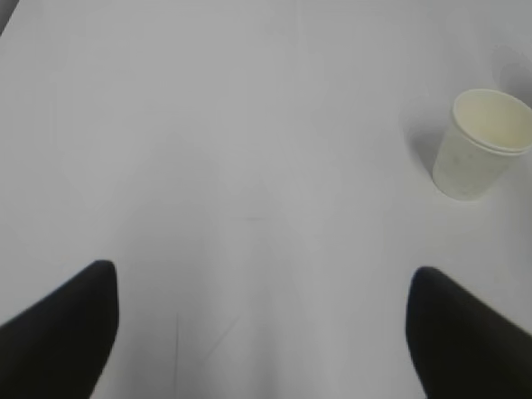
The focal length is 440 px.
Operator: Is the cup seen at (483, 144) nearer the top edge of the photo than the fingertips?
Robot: yes
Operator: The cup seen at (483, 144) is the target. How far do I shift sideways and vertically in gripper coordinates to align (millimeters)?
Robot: 178 millimeters right, 36 millimeters down
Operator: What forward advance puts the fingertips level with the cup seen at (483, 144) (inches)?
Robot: 9.8 inches
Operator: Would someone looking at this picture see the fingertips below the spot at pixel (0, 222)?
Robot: yes
